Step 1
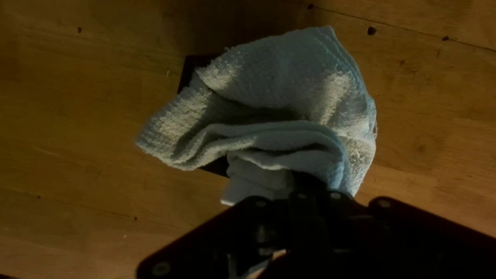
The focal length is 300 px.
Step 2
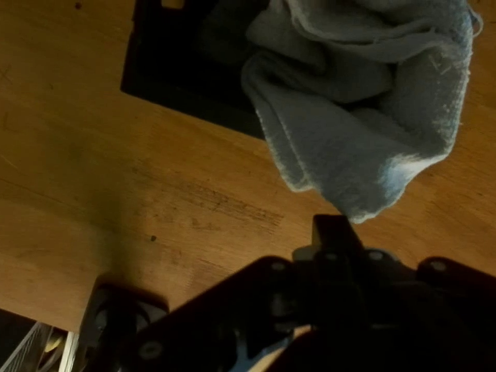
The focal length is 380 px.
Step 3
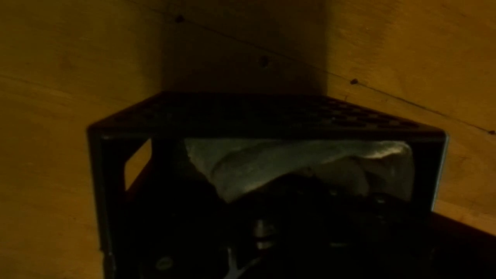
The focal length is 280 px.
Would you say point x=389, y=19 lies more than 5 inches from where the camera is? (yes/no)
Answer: yes
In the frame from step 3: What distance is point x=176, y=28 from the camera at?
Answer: 8.3 inches
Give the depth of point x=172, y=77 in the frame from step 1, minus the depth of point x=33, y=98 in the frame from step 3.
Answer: 5.0 inches
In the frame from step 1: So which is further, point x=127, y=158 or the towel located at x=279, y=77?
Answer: point x=127, y=158
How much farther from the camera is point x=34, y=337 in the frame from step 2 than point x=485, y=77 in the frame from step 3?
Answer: 35.0 inches
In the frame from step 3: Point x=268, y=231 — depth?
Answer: 4.8 inches
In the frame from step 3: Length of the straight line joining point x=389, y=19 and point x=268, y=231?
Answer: 7.9 inches
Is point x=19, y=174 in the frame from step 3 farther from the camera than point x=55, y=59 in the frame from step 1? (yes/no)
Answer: no
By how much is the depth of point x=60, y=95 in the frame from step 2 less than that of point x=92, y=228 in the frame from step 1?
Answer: 4.1 inches
